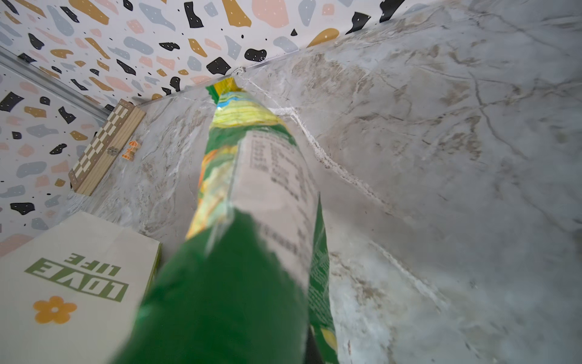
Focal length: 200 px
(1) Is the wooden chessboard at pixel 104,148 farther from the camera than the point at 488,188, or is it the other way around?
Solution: the wooden chessboard at pixel 104,148
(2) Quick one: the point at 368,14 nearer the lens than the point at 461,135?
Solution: no
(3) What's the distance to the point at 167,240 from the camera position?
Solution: roughly 322 mm
